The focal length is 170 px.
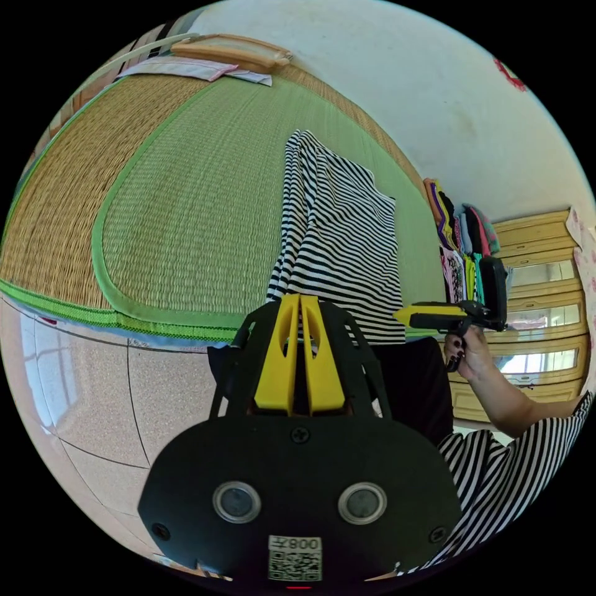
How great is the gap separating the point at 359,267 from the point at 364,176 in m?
0.299

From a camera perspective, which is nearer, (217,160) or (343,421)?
(343,421)

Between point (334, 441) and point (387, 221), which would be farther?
point (387, 221)

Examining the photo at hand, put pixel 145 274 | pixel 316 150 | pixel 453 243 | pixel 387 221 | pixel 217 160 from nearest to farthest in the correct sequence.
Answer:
pixel 145 274
pixel 217 160
pixel 316 150
pixel 387 221
pixel 453 243

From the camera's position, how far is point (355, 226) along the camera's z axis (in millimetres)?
387

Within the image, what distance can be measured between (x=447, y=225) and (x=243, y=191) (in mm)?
1543

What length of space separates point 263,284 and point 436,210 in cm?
158.9

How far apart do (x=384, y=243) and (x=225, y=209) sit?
0.418m

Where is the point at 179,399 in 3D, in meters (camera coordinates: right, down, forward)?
(-0.618, 0.490, 0.690)

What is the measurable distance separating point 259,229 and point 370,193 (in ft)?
1.255

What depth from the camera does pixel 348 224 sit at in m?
0.373

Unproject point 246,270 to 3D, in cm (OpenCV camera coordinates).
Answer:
(-8.0, -4.8, 24.8)

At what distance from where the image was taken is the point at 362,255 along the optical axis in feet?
1.271

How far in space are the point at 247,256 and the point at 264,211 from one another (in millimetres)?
96

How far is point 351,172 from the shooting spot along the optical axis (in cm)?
39.3

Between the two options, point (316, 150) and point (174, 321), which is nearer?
point (174, 321)

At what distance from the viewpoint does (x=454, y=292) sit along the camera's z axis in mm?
941

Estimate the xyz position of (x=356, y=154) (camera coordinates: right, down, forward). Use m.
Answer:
(0.205, -0.543, 0.481)

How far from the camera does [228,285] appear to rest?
0.231 meters

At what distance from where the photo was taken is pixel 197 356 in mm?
786

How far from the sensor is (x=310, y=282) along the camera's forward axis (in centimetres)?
29.5

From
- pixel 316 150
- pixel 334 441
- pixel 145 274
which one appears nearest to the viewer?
pixel 334 441

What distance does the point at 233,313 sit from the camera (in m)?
0.230
